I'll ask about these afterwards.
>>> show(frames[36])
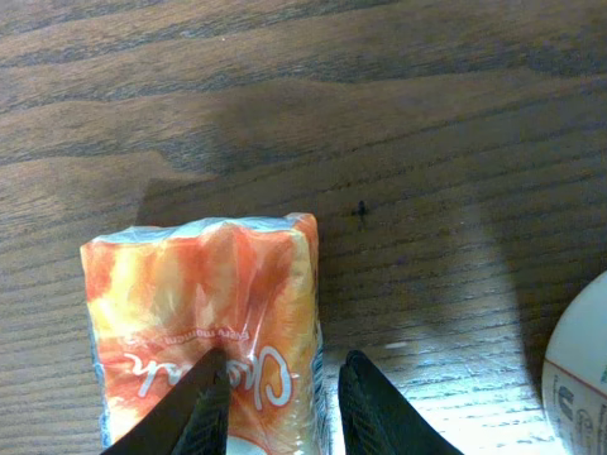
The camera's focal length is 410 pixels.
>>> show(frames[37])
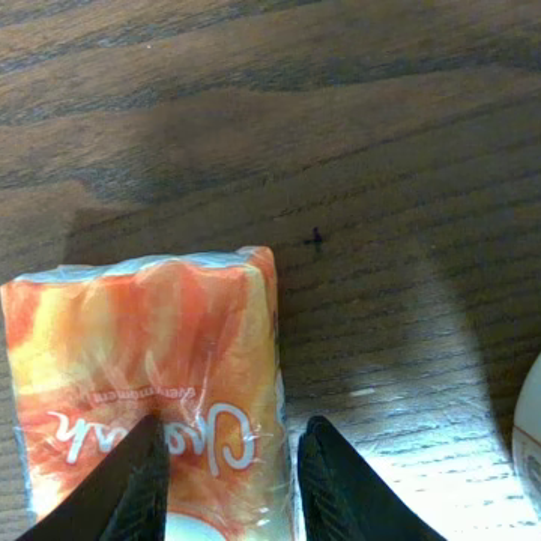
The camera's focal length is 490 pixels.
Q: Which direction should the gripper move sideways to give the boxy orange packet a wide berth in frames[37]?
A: right
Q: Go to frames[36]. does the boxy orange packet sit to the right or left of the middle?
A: left
